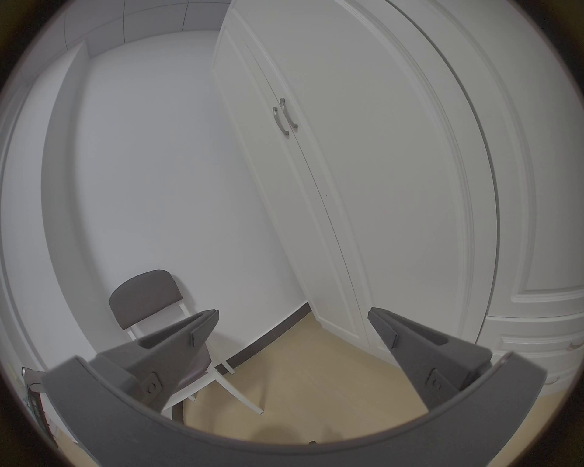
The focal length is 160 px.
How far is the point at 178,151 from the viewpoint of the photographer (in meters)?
0.726

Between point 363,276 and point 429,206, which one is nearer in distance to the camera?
point 429,206

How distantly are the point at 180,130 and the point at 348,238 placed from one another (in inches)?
43.03

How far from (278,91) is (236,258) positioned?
831 mm

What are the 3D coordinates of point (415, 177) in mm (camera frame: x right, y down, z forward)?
(229, -105, 234)

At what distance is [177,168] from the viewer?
0.728 m

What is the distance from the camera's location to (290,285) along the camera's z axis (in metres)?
1.073

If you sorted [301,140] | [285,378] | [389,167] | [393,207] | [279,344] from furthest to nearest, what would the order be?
1. [279,344]
2. [285,378]
3. [301,140]
4. [393,207]
5. [389,167]

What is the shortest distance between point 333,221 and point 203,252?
71.4cm

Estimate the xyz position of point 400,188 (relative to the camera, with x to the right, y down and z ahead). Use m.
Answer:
(0.216, -0.091, 0.267)

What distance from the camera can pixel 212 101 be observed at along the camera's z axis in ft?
2.678

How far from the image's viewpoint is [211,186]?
83.4 cm

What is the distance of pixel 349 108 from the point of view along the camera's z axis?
0.870 ft

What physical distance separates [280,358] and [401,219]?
0.991m

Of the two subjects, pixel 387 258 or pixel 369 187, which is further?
pixel 387 258

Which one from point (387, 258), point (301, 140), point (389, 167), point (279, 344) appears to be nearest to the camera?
point (389, 167)

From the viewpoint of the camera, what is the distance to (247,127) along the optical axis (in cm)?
58.9

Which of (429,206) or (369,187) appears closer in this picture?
(429,206)

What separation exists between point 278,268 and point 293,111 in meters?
0.880

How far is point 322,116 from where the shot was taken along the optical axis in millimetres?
322

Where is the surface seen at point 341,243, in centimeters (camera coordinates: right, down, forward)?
(15.2, 2.7, 46.7)

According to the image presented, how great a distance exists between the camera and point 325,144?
35.8 cm

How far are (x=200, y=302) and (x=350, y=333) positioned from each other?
809mm
